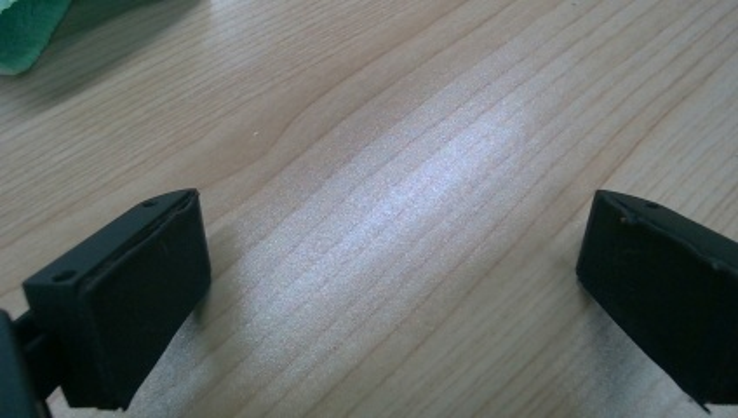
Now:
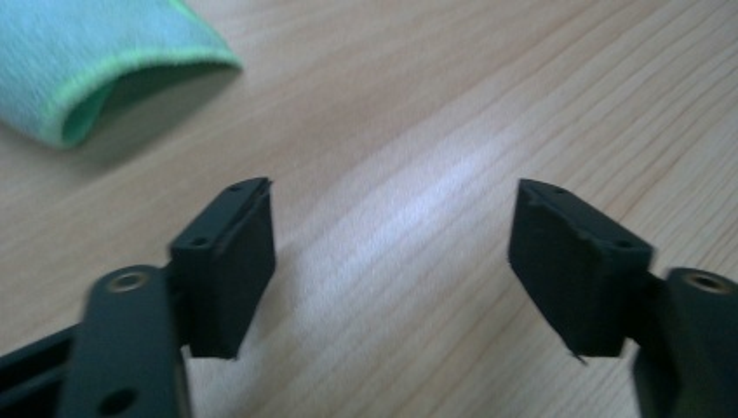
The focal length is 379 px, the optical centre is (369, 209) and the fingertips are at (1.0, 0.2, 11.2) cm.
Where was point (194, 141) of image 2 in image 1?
[152, 69]
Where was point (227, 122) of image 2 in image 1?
[189, 49]
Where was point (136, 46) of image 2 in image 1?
out of view
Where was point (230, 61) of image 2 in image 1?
out of view
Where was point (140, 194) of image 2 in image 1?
[91, 125]
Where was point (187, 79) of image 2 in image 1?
[146, 4]
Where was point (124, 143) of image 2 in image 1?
[76, 73]
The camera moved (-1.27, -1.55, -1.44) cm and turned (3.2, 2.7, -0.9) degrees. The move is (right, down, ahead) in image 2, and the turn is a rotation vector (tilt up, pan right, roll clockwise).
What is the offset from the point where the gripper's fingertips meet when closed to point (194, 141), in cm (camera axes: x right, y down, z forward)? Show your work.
Match in image 1: (152, 69)
Lens distortion: small
Without the rotation = (152, 69) rotated by (-3.2, -2.7, 0.9) degrees = (134, 85)
Disparity in x = 134 - 194 = -60 px
Pixels from centre = 134 - 369 = -235 px
Depth = (focal length × move right - pixels from centre × move ahead) / disparity = (379 × (-1.27) - (-235) × (-1.44)) / (-60) = (-481.33 - 338.4) / (-60) = -819.73 / (-60) = 13.7 cm
Right of the camera = (x - centre x) × depth / focal length = (194 - 369) × 13.7 / 379 = -6.3 cm
Down from the camera = (y - centre y) × depth / focal length = (141 - 209) × 13.7 / 379 = -2.5 cm
From the fingertips = (right, down, depth) - fingertips = (-6.3, -2.5, 13.7) - (1.0, 0.2, 11.2) = (-7.3, -2.7, 2.5) cm
Between the fingers? no
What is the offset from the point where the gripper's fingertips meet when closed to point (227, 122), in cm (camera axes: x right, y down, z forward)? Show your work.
Match in image 1: (189, 49)
Lens distortion: small
Without the rotation = (189, 49) rotated by (-3.2, -2.7, 0.9) degrees = (173, 67)
Disparity in y = 67 - 122 = -55 px
Pixels from centre = 67 - 209 = -142 px
Depth = (focal length × move down - pixels from centre × move ahead) / disparity = (379 × (-1.55) - (-142) × (-1.44)) / (-55) = (-587.45 - 204.48) / (-55) = -791.93 / (-55) = 14.4 cm
Right of the camera = (x - centre x) × depth / focal length = (227 - 369) × 14.4 / 379 = -5.4 cm
Down from the camera = (y - centre y) × depth / focal length = (122 - 209) × 14.4 / 379 = -3.3 cm
From the fingertips = (right, down, depth) - fingertips = (-5.4, -3.3, 14.4) - (1.0, 0.2, 11.2) = (-6.4, -3.5, 3.2) cm
Between the fingers? no
